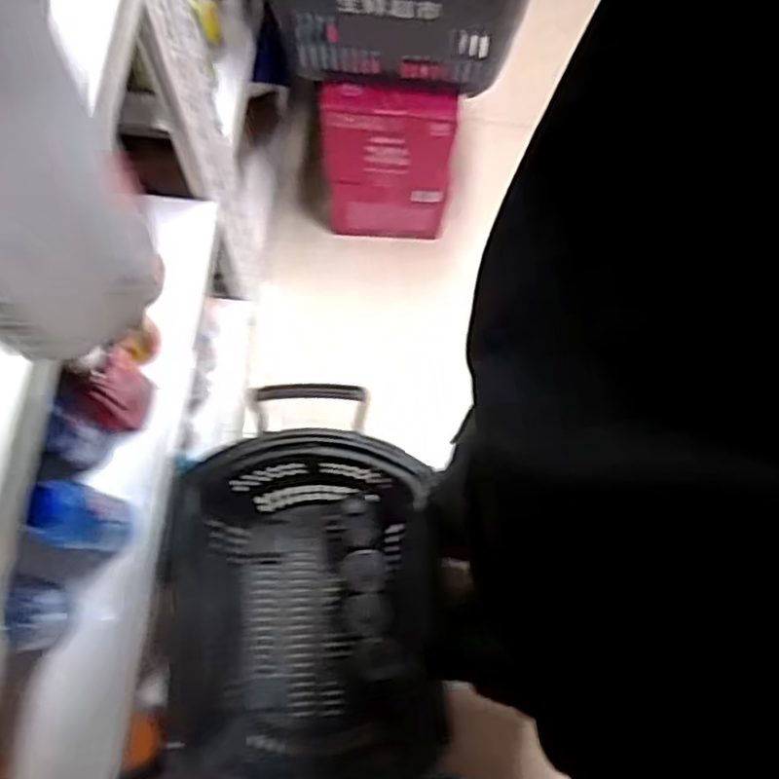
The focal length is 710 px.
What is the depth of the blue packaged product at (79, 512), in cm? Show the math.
Edges: (28, 506), (132, 529)
Physical size ≈ 11.8 cm
Size in pixels = √((132 - 28)² + (529 - 506)²) = 107 px
Depth = focal length · physical size / size in pixels = 710 · 11.8 / 107 = 78.3 cm
